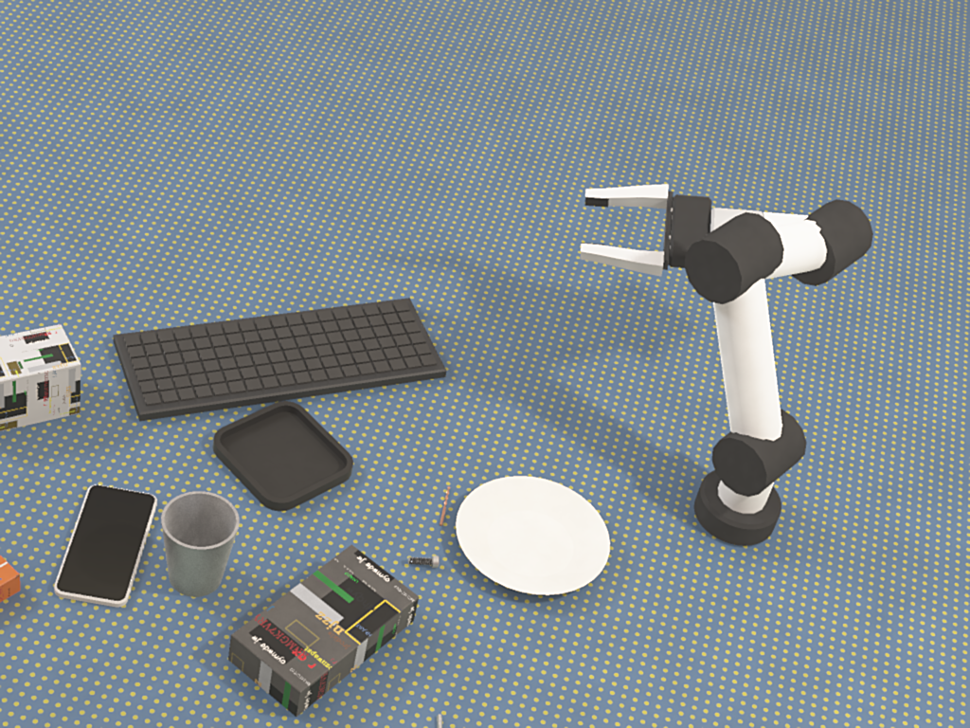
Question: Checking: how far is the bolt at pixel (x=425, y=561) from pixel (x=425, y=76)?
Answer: Roughly 0.91 m

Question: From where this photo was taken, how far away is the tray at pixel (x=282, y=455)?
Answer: Roughly 1.90 m

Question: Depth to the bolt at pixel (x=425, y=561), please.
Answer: Roughly 1.82 m

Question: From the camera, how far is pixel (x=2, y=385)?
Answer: Roughly 1.82 m

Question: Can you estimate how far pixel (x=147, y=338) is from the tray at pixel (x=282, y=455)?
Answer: Roughly 0.22 m

